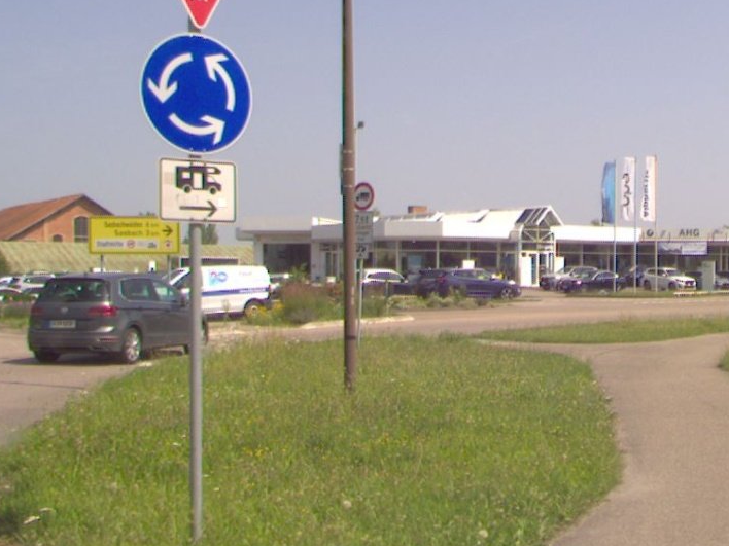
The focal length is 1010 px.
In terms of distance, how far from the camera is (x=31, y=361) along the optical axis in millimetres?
18107

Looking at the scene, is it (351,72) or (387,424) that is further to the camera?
(351,72)

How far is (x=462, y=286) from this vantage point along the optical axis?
4578cm

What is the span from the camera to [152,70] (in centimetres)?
517

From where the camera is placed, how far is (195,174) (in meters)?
5.37

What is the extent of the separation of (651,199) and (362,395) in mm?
49706

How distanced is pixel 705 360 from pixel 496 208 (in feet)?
194

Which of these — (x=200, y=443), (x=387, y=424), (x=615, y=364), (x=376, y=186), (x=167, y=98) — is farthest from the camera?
(x=376, y=186)

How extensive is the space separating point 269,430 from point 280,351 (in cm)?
814

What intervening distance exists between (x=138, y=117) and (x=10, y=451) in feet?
12.4

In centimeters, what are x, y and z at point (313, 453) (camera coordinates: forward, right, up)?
(811, -38, -137)

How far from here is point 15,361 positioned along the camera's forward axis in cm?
1804

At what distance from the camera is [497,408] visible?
418 inches

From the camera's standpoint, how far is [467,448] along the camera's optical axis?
8800 millimetres

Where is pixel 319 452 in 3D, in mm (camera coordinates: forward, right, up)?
(8102, -332, -1370)

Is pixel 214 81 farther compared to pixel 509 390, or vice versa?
pixel 509 390

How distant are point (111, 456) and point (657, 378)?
31.3 ft

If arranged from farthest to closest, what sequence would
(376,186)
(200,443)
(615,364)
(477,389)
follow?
(376,186), (615,364), (477,389), (200,443)

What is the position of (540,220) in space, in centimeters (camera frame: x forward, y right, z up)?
(7207, 1273, 363)

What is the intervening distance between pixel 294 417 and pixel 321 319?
22.3m

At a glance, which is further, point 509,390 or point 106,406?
point 509,390

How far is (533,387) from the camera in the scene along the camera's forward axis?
42.4 ft

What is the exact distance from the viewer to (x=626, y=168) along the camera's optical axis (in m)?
58.7
